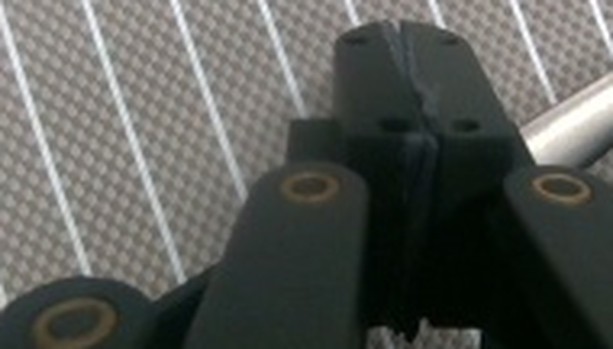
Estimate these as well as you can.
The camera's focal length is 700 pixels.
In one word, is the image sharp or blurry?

Blurry

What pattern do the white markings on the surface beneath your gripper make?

Roughly parallel stripes

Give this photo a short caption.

Black gripper over a woven surface

Say the depth of the spot at pixel (411, 30). (Unit: cm) Number only.

11

does the striped mat located at (69, 8) sit further than 7cm away from the lens

yes

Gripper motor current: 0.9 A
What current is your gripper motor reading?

Your gripper motor current reads 0.9 A.

